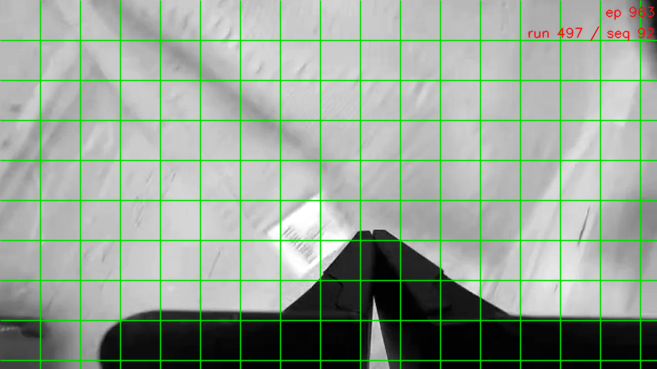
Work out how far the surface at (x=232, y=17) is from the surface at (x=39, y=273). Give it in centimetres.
14.6 cm
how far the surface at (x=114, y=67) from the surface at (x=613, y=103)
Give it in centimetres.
26.3 cm
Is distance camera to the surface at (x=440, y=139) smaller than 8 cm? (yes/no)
No
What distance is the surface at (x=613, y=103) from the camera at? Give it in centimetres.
18.5 cm
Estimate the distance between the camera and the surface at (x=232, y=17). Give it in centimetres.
16.5 cm
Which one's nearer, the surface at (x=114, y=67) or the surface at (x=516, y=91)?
The surface at (x=114, y=67)
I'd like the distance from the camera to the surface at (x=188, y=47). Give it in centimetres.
16.0 cm
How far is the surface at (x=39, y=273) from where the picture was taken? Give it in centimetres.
14.1 cm
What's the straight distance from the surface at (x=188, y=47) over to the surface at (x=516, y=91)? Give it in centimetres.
17.2 cm
